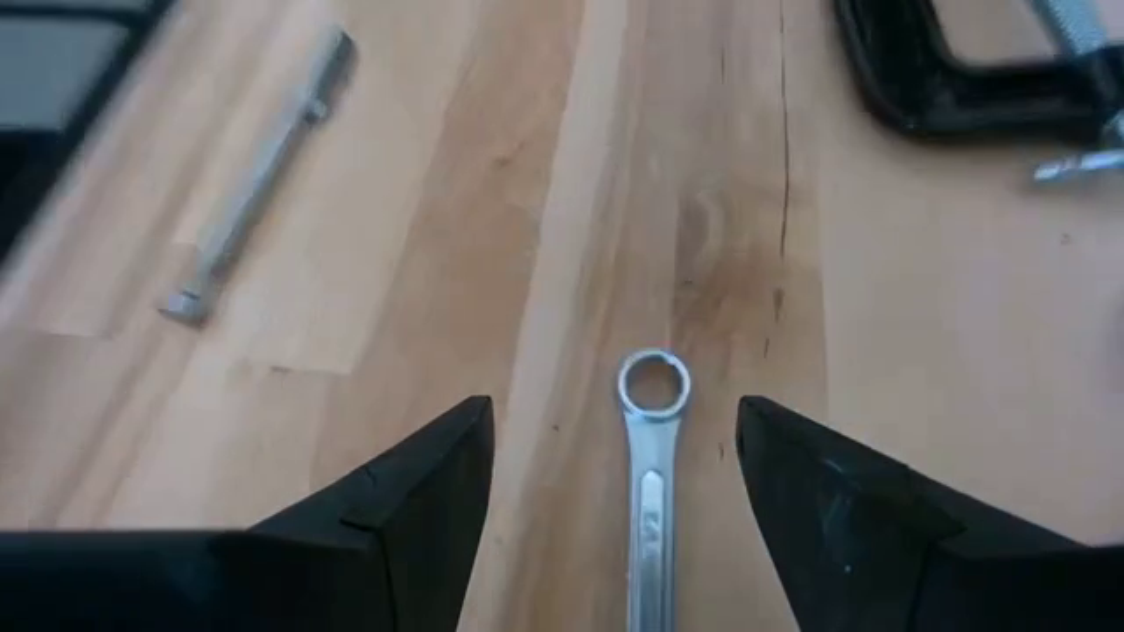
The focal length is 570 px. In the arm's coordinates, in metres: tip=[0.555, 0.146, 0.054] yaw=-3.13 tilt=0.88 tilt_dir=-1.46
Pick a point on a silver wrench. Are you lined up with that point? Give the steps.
Silver wrench: pixel (648, 474)
Where the gripper would land if it went straight down: (624, 473)
Offset right in the picture ≈ 0.006 m
Offset up in the picture ≈ -0.001 m
Picture right, in the arm's axes = (cos(yaw), sin(yaw)) = (cos(-3.13), sin(-3.13)) = (-1.000, -0.012)
Picture up, in the arm's axes = (-sin(yaw), cos(yaw)) = (0.012, -1.000)
Move = offset right × picture right + offset up × picture up = 0.006 × (-1.000, -0.012) + (-0.001) × (0.012, -1.000) = (-0.006, 0.001) m
Target = tip + move = (0.555, 0.146) + (-0.006, 0.001) = (0.549, 0.147) m
Length of the move = √((-0.006)² + 0.001²) = 0.006 m
Lined up (within 0.02 m)? 0.006 < 0.02, so yes
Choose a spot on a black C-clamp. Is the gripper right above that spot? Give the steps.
Black C-clamp: pixel (975, 72)
Where the gripper would land if it went straight down: (624, 473)
Offset right in the picture ≈ 0.118 m
Offset up in the picture ≈ 0.118 m
Picture right, in the arm's axes = (cos(yaw), sin(yaw)) = (cos(-3.13), sin(-3.13)) = (-1.000, -0.012)
Picture up, in the arm's axes = (-sin(yaw), cos(yaw)) = (0.012, -1.000)
Move = offset right × picture right + offset up × picture up = 0.118 × (-1.000, -0.012) + 0.118 × (0.012, -1.000) = (-0.117, -0.119) m
Target = tip + move = (0.555, 0.146) + (-0.117, -0.119) = (0.438, 0.027) m
Length of the move = √((-0.117)² + (-0.119)²) = 0.167 m
Lined up (within 0.02 m)? 0.167 ≥ 0.02, so no
